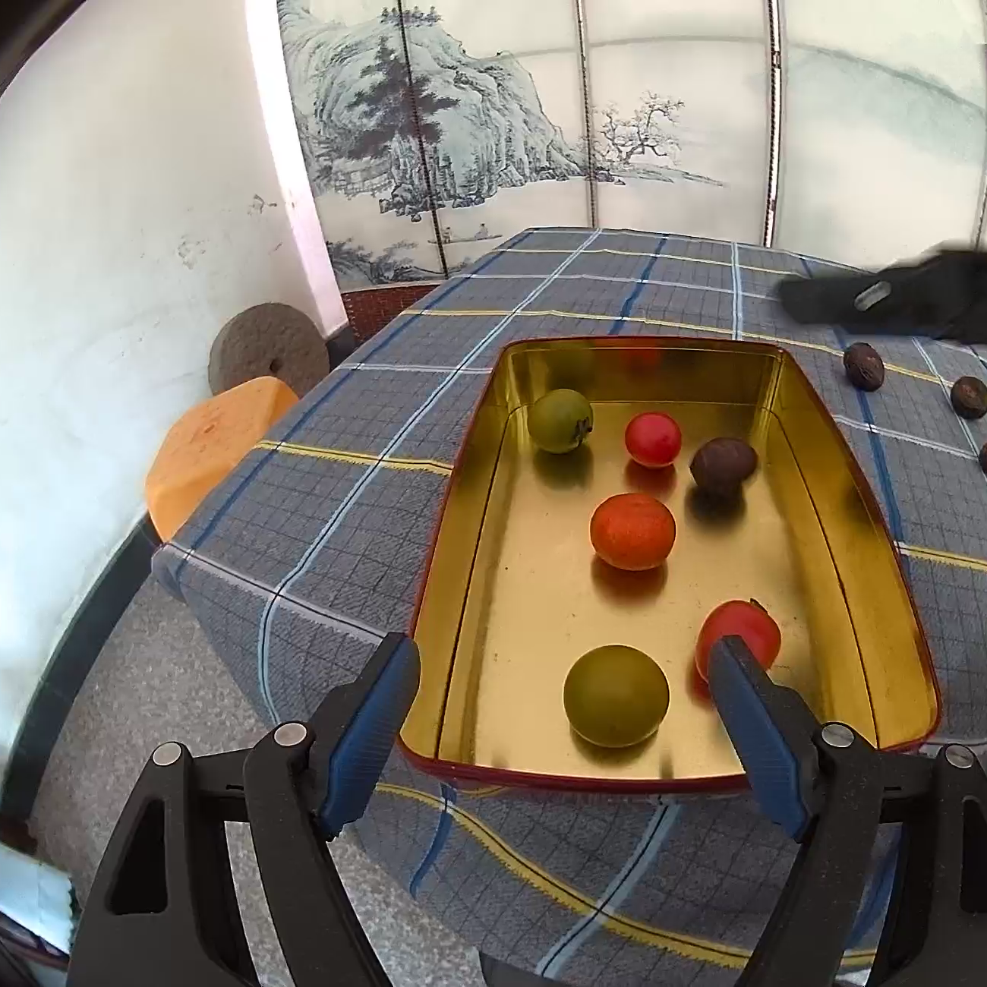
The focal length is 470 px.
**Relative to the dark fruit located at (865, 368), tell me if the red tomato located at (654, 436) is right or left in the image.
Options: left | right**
left

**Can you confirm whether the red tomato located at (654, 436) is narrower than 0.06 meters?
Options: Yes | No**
Yes

